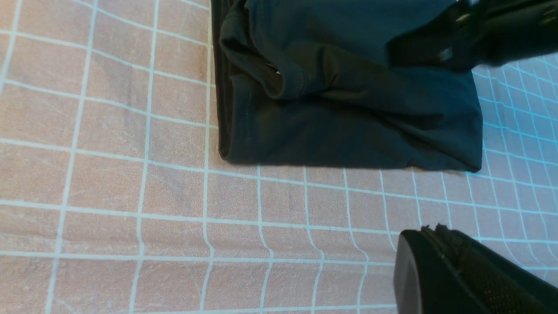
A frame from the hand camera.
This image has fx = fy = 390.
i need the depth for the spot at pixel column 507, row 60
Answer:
Its depth is about 29.5 centimeters.
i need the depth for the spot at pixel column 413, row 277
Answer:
Its depth is about 9.8 centimeters.
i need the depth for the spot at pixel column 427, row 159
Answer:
Its depth is about 44.9 centimeters.
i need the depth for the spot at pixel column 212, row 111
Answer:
Its depth is about 33.6 centimeters.
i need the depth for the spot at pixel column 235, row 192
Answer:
Its depth is about 32.5 centimeters.
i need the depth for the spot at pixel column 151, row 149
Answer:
Its depth is about 29.9 centimeters.
